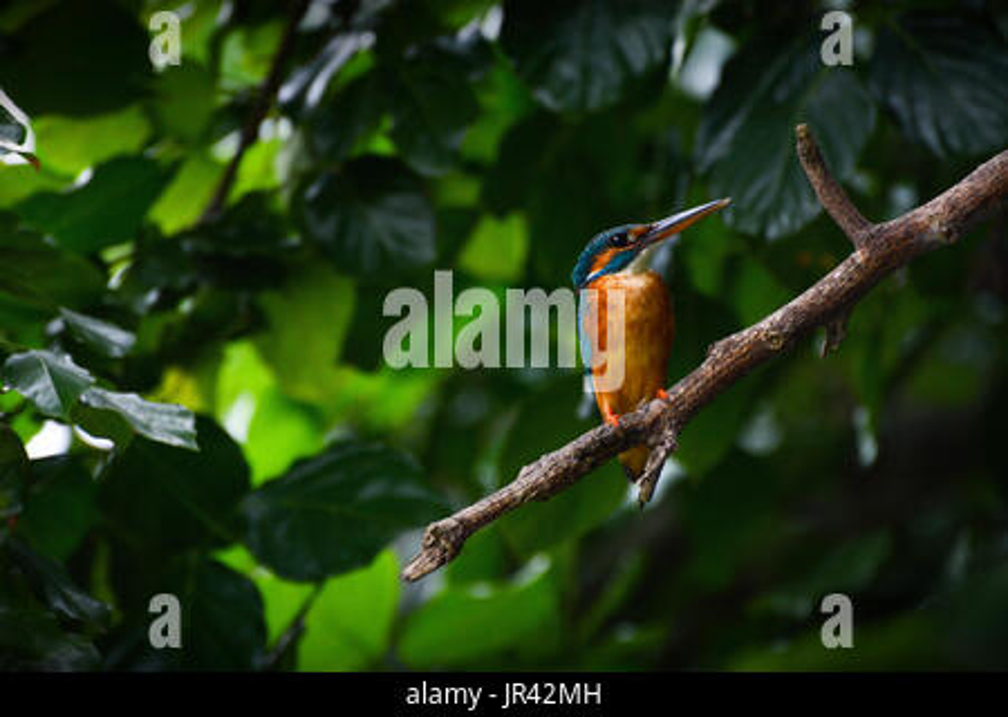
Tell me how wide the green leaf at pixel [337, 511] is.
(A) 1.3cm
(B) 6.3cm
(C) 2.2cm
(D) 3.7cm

(B) 6.3cm

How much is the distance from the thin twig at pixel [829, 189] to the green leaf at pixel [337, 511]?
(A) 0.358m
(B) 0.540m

(A) 0.358m

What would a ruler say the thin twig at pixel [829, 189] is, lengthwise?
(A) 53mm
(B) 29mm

(A) 53mm

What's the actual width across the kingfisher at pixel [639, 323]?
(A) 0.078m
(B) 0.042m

(B) 0.042m

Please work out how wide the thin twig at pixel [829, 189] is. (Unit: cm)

1.0cm.

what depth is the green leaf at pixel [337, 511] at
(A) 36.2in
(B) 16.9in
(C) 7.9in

(A) 36.2in

